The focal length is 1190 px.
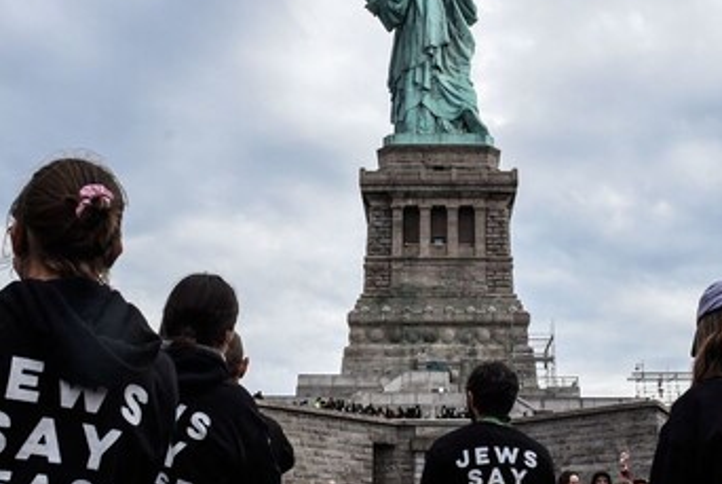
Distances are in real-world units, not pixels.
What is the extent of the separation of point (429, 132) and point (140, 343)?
132 ft

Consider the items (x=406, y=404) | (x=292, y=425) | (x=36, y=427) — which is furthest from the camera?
(x=406, y=404)

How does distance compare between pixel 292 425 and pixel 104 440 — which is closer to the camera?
pixel 104 440

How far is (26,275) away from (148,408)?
44 cm

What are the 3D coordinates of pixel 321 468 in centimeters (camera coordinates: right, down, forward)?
(-91, 535, 2843)

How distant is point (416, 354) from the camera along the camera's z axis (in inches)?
1519

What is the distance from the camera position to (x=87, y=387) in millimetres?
2845

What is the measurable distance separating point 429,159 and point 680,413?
127ft

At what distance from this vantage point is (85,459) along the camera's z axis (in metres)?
2.81

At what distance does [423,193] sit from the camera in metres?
41.7

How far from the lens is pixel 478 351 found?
127 ft

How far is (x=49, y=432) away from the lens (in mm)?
2771

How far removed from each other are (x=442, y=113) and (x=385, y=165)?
10.1 ft

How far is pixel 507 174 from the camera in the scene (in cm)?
4165

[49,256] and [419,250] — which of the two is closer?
[49,256]

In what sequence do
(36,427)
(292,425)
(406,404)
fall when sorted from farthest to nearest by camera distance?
1. (406,404)
2. (292,425)
3. (36,427)

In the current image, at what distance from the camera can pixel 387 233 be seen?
4171 centimetres

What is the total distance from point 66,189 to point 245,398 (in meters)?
1.58

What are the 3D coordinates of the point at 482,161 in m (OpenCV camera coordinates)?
(4.35, -2.88, 42.38)

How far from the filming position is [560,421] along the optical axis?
28.2 metres

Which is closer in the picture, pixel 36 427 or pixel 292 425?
pixel 36 427

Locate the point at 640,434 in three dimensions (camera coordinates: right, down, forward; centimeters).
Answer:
(629, 432, 2653)

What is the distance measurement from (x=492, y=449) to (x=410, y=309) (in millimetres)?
34430
